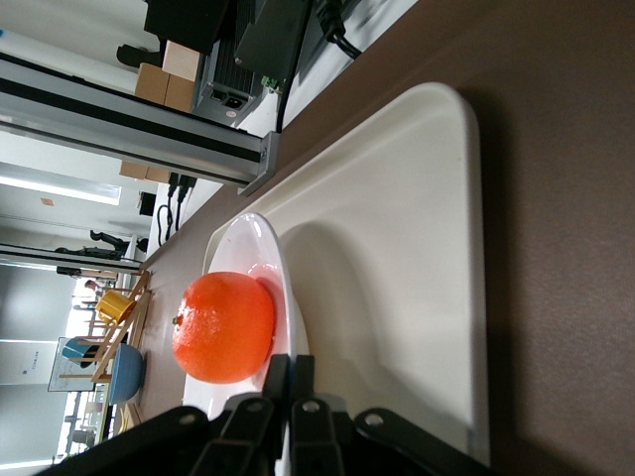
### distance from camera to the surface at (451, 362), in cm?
14 centimeters

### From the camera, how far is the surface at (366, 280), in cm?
19 centimeters

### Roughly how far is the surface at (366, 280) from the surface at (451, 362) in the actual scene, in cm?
6 centimeters

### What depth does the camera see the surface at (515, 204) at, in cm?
13 centimeters

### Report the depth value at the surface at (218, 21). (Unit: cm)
40 centimeters

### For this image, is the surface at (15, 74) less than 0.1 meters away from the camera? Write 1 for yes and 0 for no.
0

